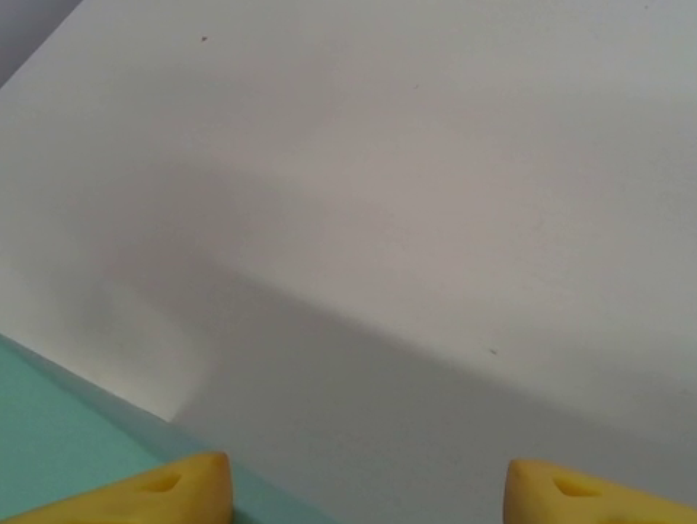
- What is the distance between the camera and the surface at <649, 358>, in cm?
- Somewhere near 17.3 centimetres.
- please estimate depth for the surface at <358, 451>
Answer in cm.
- It's roughly 19.9 centimetres from the lens.
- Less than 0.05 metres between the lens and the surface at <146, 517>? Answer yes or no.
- No
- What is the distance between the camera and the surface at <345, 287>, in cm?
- Close to 24.1 centimetres.
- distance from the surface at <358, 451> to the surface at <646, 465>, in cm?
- About 9.2 centimetres, straight-line.
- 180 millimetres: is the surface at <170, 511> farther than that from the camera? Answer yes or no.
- No
